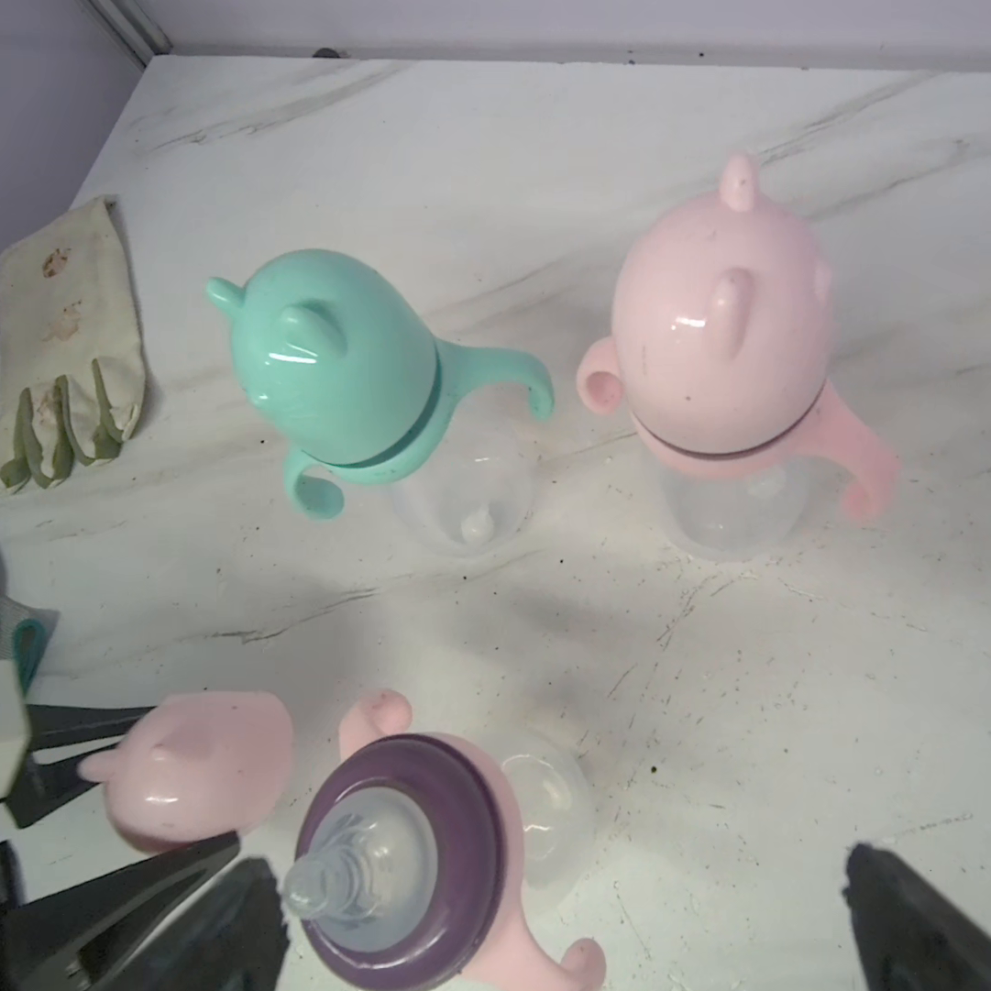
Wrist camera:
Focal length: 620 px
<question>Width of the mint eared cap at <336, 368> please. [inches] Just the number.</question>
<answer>2.6</answer>
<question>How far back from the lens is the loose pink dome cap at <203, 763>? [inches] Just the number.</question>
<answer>10.0</answer>
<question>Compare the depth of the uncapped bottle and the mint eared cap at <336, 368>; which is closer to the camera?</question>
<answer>uncapped bottle</answer>
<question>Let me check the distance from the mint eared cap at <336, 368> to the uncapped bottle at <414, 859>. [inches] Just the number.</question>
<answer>5.7</answer>
